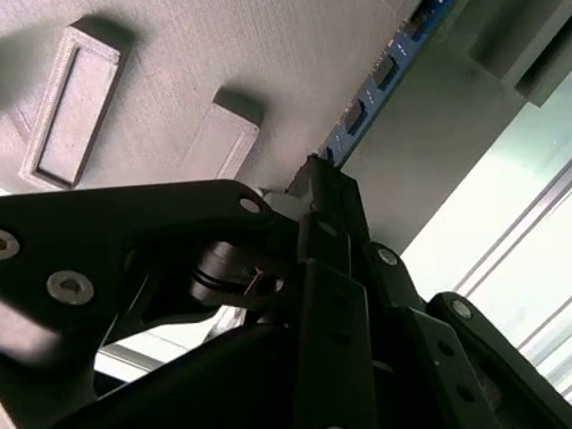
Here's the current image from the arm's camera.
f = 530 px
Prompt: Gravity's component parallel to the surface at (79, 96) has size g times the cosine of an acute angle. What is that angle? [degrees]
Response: 87°

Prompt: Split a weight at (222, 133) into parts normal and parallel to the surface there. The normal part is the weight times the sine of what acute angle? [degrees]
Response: 79°

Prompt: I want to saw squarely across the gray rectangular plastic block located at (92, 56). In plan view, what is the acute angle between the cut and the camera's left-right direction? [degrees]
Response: 29°

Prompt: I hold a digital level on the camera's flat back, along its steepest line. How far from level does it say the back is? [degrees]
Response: 29°

